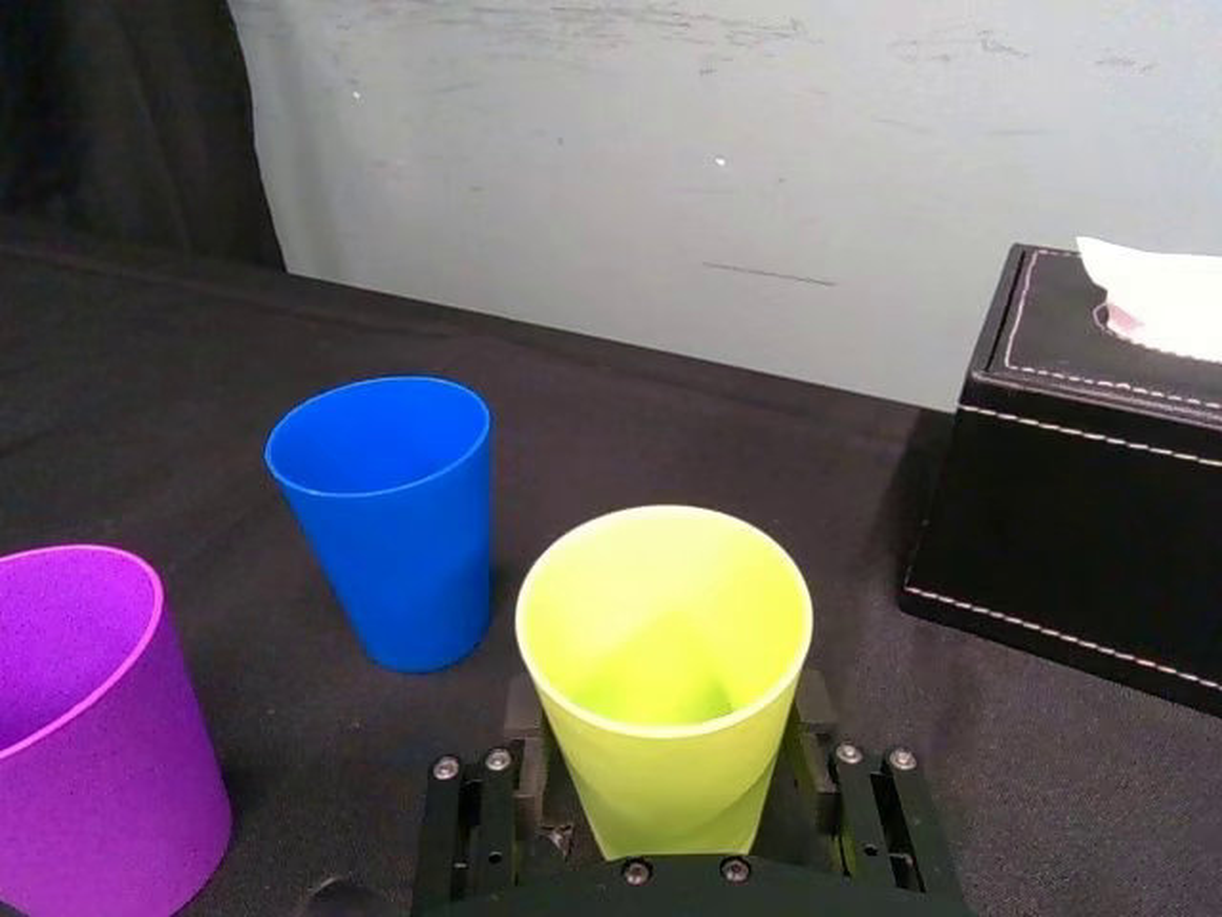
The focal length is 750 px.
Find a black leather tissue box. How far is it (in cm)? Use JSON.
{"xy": [1108, 480], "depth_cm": 20.8}
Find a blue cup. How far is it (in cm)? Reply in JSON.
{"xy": [382, 518], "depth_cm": 19.8}
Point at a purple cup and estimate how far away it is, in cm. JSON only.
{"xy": [86, 738], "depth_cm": 14.1}
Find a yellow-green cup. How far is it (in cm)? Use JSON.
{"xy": [667, 667], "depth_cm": 18.6}
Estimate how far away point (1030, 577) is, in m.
0.236
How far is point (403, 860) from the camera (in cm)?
19.6
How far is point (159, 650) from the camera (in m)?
0.158
